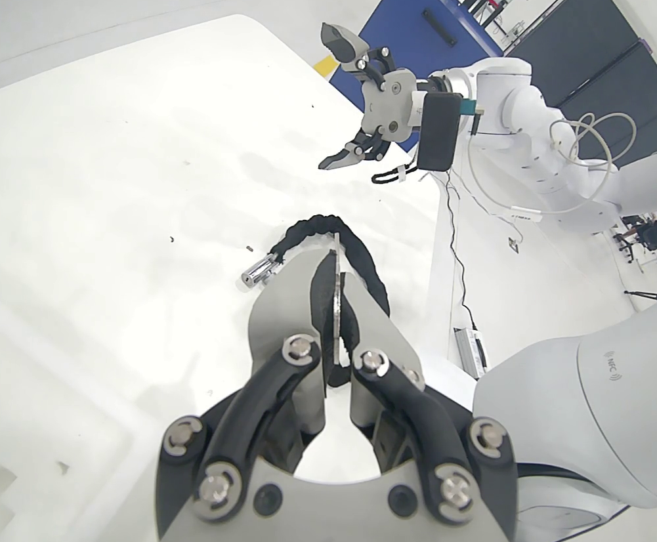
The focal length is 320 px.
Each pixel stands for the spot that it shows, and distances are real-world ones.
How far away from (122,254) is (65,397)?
134 millimetres

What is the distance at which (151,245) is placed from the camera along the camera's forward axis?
327mm

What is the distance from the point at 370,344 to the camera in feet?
0.307

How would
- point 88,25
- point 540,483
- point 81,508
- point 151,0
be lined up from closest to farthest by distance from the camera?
1. point 81,508
2. point 540,483
3. point 88,25
4. point 151,0

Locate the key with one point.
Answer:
[336, 304]

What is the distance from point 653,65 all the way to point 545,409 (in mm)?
4031

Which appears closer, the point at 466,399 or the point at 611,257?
the point at 466,399

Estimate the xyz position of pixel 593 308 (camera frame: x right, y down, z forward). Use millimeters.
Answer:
(2689, 380, 2998)

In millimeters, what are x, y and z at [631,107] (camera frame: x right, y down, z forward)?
(2966, -1606, 2803)

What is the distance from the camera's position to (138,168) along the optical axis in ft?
1.185

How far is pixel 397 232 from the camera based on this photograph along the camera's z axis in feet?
1.922

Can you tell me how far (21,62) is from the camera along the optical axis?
100.1 centimetres

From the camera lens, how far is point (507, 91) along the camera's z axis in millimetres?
370

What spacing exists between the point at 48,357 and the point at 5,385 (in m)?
0.032

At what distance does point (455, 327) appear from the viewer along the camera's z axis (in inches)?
64.44

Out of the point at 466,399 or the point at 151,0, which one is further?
the point at 151,0

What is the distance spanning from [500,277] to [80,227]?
94.29 inches

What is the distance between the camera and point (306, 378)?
0.084 meters
